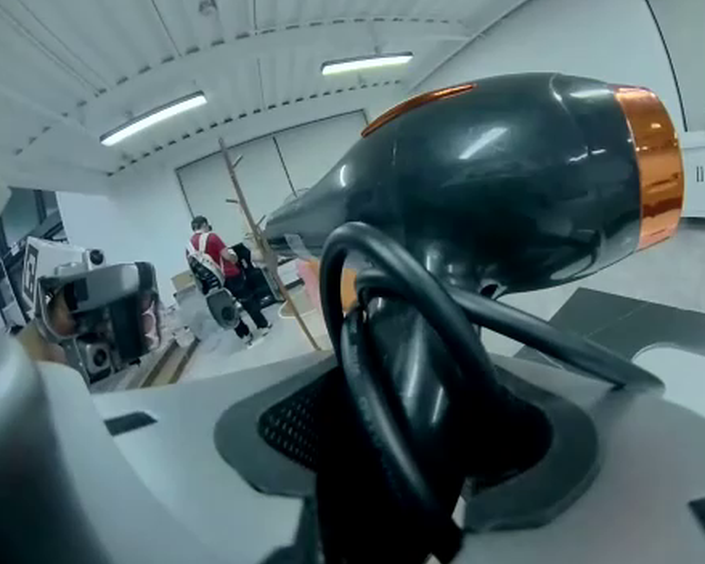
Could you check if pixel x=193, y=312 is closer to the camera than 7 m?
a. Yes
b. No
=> a.
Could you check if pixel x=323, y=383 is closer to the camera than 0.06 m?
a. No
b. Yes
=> a.
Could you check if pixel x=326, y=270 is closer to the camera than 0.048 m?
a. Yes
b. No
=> b.
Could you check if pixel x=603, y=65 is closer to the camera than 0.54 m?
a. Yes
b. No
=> b.
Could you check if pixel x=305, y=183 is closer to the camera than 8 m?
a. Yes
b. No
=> a.
